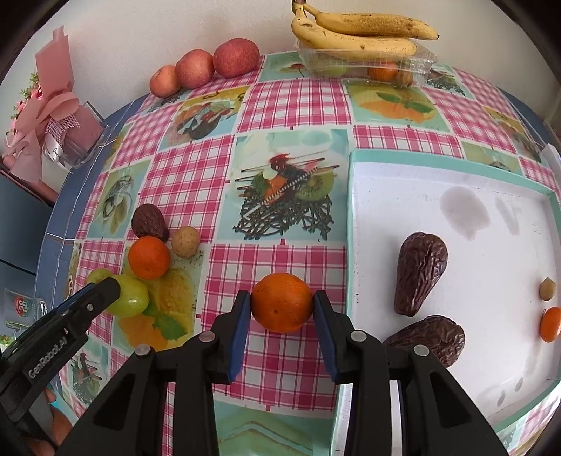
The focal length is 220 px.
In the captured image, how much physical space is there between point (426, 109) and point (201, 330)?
0.33 metres

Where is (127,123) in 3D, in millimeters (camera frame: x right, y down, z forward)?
(-314, -244, 313)

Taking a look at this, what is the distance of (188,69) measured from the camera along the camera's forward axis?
25.1cm

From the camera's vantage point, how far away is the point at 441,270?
10.4cm

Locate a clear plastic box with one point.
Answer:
(365, 68)

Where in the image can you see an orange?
[551, 324]

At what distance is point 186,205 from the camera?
0.20 metres

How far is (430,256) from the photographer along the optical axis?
10.5 cm

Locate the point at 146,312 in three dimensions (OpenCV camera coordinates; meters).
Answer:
(-0.128, 0.068, 0.170)

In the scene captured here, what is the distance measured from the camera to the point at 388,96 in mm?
192

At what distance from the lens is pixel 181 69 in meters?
0.25

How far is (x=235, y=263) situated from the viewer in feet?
0.55

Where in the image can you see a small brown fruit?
(547, 289)

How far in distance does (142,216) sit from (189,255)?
6.5 centimetres

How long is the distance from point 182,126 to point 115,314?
0.25 metres

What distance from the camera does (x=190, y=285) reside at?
169 mm

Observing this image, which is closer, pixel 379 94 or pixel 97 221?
pixel 379 94

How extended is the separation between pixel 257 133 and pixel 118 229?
0.20 m

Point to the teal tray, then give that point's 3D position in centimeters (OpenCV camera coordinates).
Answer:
[351, 210], at (4.5, -1.9, 12.8)

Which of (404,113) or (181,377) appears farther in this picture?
(404,113)

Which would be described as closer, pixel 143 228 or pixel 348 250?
pixel 348 250
